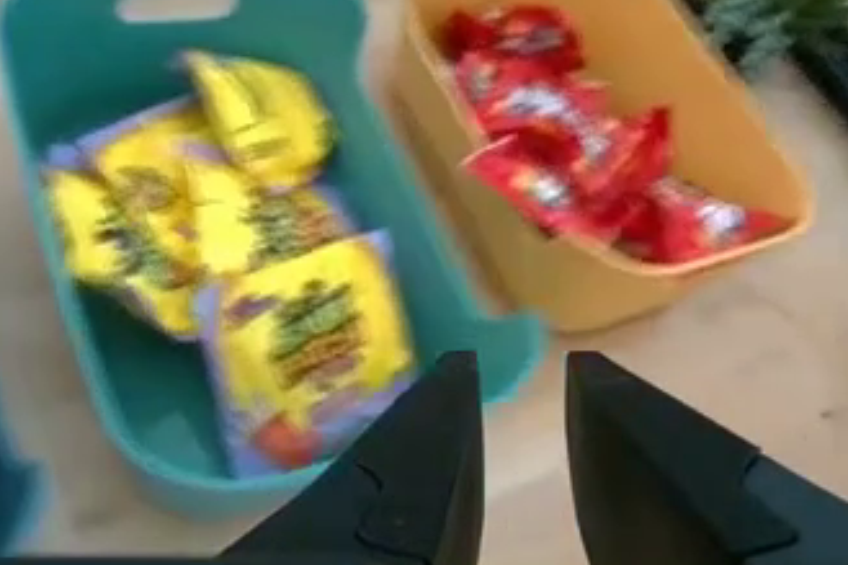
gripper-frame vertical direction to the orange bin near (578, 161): down
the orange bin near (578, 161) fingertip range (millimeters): 290
